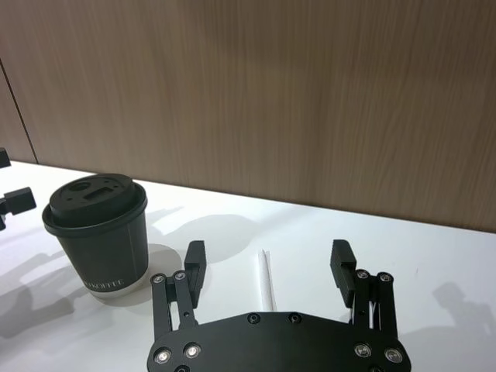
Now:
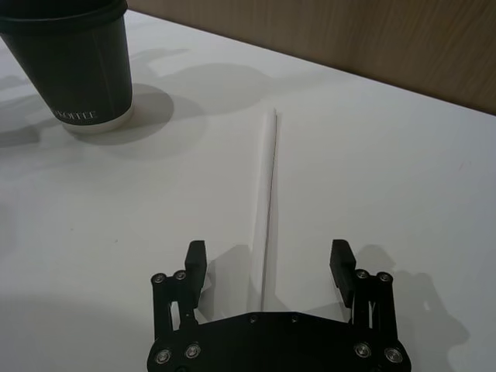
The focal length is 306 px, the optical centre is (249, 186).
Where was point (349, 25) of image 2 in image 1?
[304, 174]
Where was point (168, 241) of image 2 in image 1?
out of view
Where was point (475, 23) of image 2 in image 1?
[390, 167]
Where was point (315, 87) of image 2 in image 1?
[290, 224]
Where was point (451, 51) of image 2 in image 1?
[382, 184]
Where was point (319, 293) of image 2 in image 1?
out of view
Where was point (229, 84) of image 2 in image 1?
[222, 232]
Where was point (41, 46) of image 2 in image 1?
[90, 243]
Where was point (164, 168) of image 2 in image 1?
hidden
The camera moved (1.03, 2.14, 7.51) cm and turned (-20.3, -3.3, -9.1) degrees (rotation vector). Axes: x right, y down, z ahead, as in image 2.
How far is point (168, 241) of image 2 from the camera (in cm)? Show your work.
In image 1: out of view, so can't triangulate
Depth ≈ 19.6 cm
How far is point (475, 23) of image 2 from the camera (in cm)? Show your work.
In image 1: (390, 167)
Lens distortion: small
With the camera's turn undone = (390, 167) rotated by (20.3, 3.3, 9.1) degrees = (435, 77)
Parallax in y = 77 − 23 = 54 px
Pixels from centre = 77 − 186 = -109 px
Depth = (focal length × move down − pixels from centre × move ahead) / parallax = (306 × 2.14 − (-109) × 7.51) / 54 = (654.84 − (-818.59)) / 54 = 1473.43 / 54 = 27.3 cm
